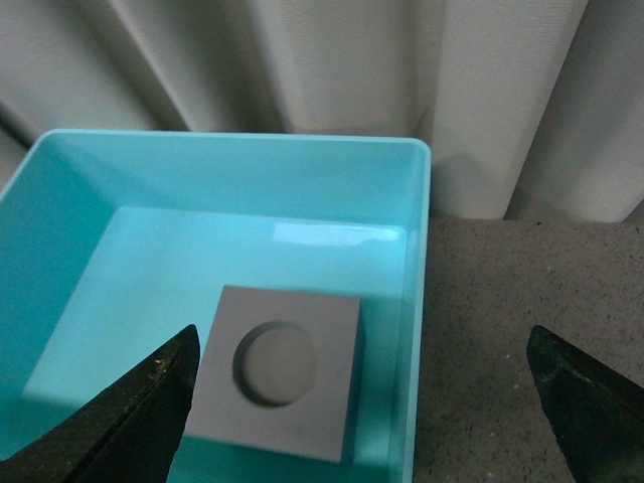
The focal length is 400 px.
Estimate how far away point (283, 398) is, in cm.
22.8
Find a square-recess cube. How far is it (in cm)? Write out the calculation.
Position in the image: (276, 387)
Edges: (267, 449), (286, 290)
Span in the image = √((286 − 267)² + (449 − 290)²) = 160 px
Actual span ≈ 8.9 cm
Depth = focal length × actual span ÷ span in the image = 400 × 8.9 ÷ 160 = 22.2 cm
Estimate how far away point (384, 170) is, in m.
0.302
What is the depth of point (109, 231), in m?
0.404
